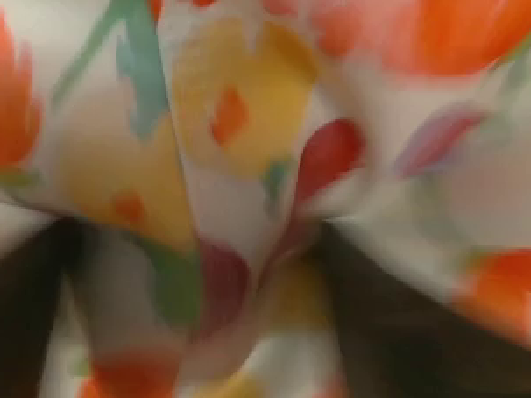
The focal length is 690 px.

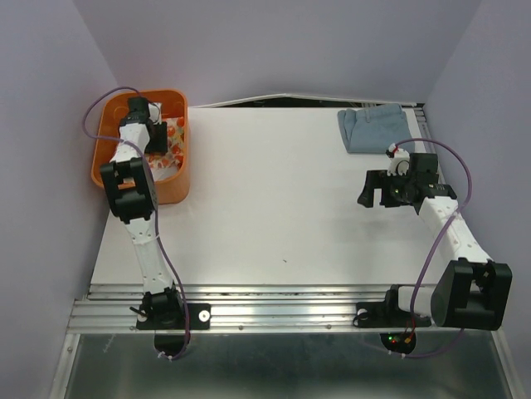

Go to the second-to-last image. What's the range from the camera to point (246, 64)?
0.095 meters
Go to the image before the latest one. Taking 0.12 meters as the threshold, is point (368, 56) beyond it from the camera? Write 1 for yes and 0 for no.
0
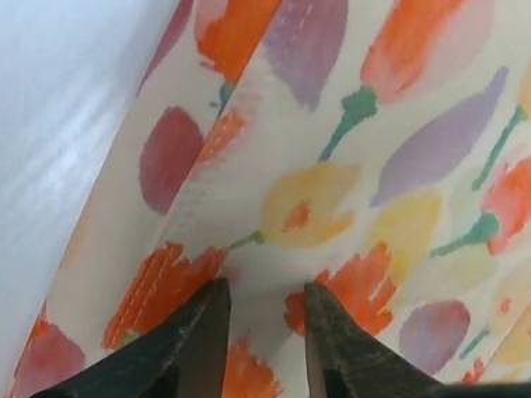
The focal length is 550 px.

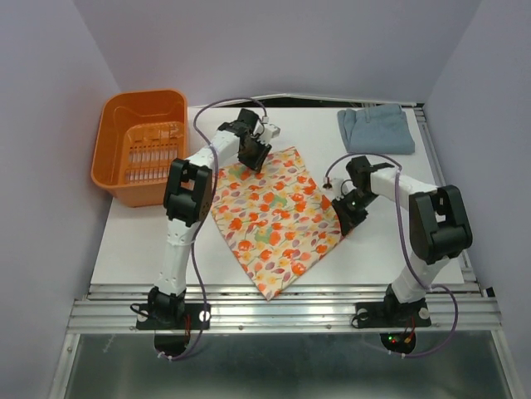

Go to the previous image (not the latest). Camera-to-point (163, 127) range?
0.131 meters
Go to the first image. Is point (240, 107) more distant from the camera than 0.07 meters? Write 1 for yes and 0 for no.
1
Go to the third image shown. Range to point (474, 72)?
0.131 meters
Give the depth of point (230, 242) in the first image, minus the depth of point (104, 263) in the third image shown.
-0.038 meters
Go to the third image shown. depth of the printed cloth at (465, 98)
0.132 meters
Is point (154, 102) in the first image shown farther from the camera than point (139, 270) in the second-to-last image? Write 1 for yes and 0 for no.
0
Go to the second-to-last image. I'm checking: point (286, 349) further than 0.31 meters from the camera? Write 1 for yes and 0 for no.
0
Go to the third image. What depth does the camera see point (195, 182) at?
0.135 meters
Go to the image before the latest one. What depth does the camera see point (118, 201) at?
0.137 meters
